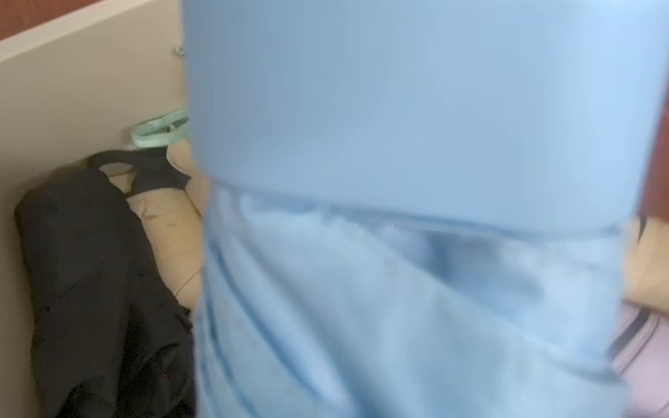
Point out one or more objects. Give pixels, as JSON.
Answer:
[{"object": "light-blue umbrella", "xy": [412, 243]}]

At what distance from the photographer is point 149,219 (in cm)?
31.8

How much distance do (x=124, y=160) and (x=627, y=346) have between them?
35.4 centimetres

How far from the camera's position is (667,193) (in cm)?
37.6

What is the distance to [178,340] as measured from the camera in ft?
0.706

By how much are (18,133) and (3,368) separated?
12.1cm

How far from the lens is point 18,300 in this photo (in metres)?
0.261

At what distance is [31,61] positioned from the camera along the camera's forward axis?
0.248 m

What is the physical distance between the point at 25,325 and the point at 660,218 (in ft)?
1.429

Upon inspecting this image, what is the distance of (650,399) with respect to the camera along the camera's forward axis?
11.92 inches

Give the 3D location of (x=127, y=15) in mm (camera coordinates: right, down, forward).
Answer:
(-109, -97, 256)

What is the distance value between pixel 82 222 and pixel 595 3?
28.2cm

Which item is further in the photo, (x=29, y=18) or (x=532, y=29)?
(x=29, y=18)

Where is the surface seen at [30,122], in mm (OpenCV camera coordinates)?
(-165, -46, 275)

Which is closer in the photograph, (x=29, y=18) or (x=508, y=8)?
(x=508, y=8)

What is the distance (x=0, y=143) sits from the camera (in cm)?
27.4

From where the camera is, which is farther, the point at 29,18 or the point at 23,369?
the point at 29,18

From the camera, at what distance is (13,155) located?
286 mm
